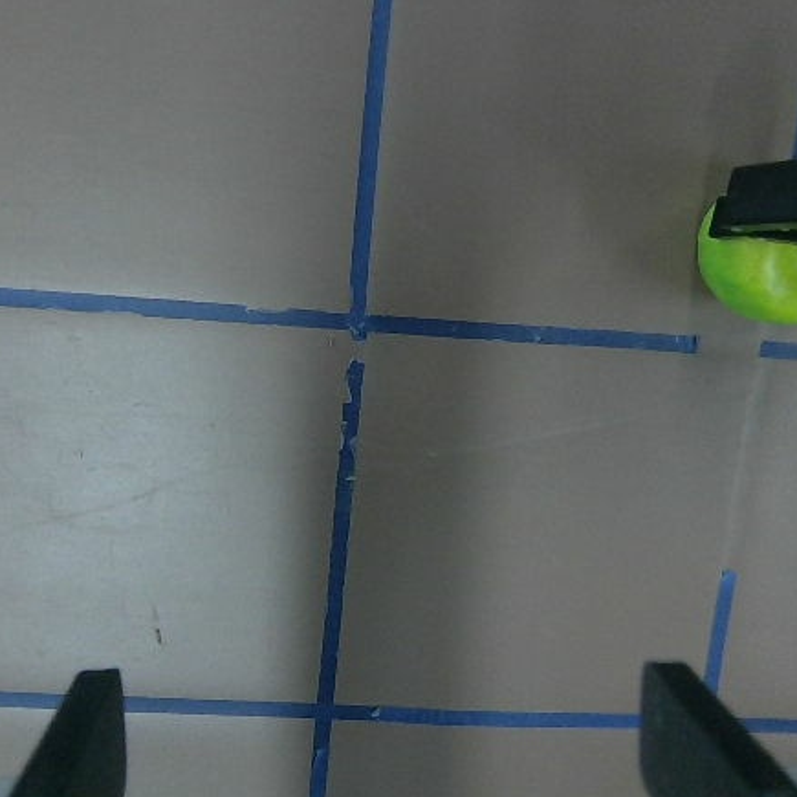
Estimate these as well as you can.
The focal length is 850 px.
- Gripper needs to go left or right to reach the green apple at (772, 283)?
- Right.
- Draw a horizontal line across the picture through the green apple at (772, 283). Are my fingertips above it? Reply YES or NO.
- NO.
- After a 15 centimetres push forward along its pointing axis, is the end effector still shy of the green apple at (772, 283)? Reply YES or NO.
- YES.
